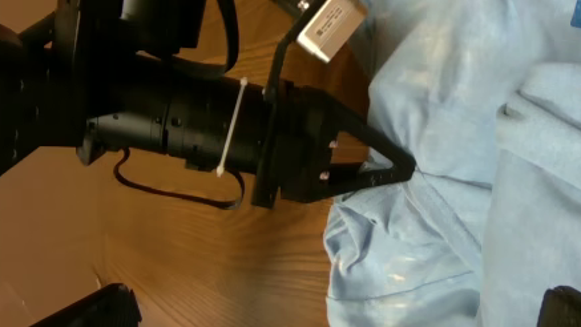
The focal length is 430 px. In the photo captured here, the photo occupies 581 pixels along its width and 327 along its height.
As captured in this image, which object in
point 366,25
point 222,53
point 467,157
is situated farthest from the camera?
point 222,53

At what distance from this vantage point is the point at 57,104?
0.216m

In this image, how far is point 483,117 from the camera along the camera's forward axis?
235 millimetres

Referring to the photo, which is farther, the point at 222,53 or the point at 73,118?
the point at 222,53

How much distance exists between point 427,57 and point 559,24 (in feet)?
0.251

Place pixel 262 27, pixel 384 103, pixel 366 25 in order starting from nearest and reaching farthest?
pixel 384 103 → pixel 366 25 → pixel 262 27

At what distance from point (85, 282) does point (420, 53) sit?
873mm

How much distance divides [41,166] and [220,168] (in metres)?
0.710

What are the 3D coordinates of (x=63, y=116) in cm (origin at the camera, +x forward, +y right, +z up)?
(22.0, -10.9, 2.3)

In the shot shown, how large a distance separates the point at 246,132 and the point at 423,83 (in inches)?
4.40

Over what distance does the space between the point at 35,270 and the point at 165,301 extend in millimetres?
335

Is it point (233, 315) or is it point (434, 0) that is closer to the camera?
point (434, 0)

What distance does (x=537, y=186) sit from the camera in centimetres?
19.0

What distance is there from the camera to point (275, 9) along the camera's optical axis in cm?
40.7

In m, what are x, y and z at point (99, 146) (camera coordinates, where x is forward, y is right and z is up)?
(0.265, -0.111, 0.010)

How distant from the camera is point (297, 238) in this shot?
1.337 feet

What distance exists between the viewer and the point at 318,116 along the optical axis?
247mm

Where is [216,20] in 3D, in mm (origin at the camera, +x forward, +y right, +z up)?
(497, -83, 163)

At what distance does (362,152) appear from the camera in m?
0.318

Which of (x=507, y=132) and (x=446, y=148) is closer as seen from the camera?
(x=507, y=132)

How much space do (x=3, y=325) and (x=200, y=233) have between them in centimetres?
51.9

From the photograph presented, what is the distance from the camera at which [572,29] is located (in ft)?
0.655

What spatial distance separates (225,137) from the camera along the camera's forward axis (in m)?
0.251
